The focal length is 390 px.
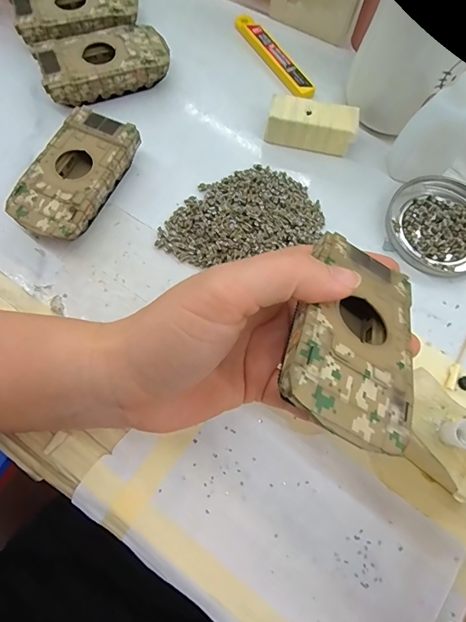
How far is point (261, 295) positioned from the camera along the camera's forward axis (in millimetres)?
141

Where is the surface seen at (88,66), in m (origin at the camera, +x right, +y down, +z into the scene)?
(-0.110, -0.186, 0.293)

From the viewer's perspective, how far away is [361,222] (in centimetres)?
28.3

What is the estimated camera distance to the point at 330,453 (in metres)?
0.225

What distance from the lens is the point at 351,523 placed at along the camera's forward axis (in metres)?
0.215

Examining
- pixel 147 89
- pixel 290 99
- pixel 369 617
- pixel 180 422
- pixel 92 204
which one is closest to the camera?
pixel 180 422

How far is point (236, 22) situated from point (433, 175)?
0.219 meters

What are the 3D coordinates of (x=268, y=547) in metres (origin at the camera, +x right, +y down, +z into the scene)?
(0.019, 0.128, 0.208)

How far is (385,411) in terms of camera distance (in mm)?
136

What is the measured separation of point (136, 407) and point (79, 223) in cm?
14.4

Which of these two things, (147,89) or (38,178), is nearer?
(38,178)

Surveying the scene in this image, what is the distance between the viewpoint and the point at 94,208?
25.7 cm

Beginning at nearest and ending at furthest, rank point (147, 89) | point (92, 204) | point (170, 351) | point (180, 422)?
1. point (170, 351)
2. point (180, 422)
3. point (92, 204)
4. point (147, 89)

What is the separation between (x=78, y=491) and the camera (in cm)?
21.4

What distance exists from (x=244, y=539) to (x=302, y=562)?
3.3 centimetres

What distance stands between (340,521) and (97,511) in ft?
0.444

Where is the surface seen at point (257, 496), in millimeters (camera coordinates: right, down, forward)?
(14, 105, 217)

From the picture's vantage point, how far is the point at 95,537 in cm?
34.6

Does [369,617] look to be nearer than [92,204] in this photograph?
Yes

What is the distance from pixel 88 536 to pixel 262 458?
0.226 metres

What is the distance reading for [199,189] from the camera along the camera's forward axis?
28.5 cm

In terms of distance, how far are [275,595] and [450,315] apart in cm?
20.1

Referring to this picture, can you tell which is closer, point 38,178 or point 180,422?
point 180,422
